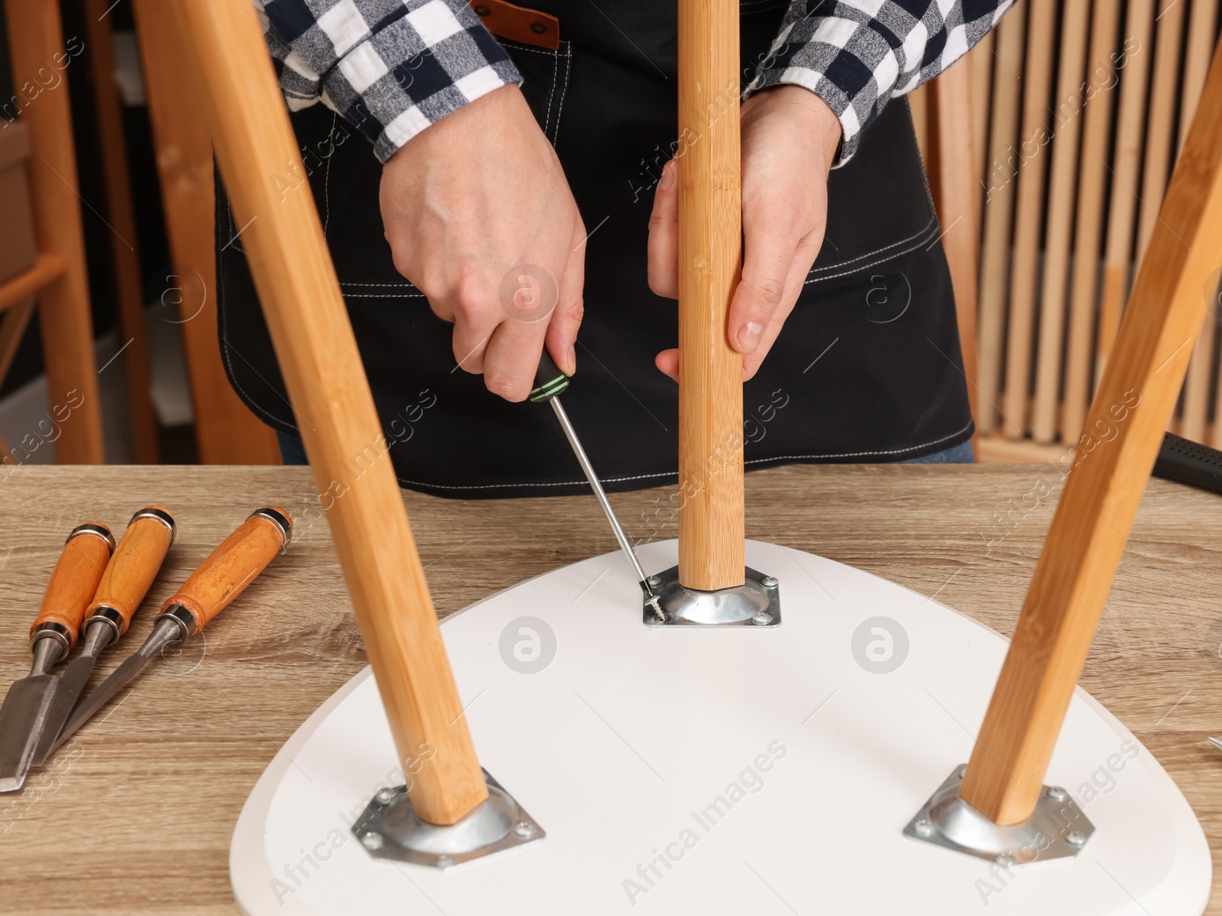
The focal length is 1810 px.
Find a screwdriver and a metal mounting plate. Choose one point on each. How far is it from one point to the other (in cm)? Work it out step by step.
Screwdriver: at (551, 392), depth: about 83.1 cm
Metal mounting plate: at (1003, 840), depth: about 67.7 cm
Difference in the image plane: about 25.2 cm
Depth difference = 83.1 - 67.7 = 15.4 cm
Distance = sqrt(difference in the image plane^2 + depth difference^2) = sqrt(25.2^2 + 15.4^2) = 29.5 cm
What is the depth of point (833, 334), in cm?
105.6
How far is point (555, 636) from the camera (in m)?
0.787
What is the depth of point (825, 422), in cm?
107.5
